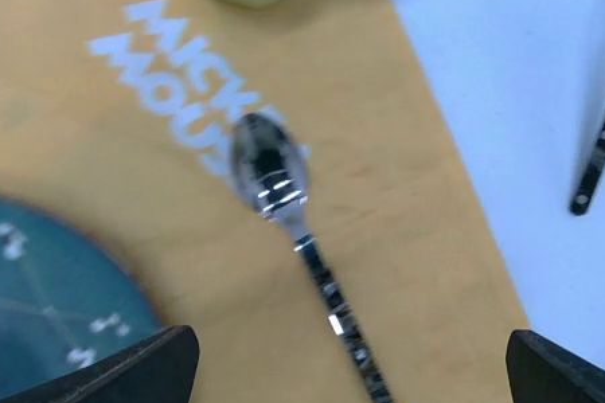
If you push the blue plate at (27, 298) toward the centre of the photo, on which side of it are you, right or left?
left
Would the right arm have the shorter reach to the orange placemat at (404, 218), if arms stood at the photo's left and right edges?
yes
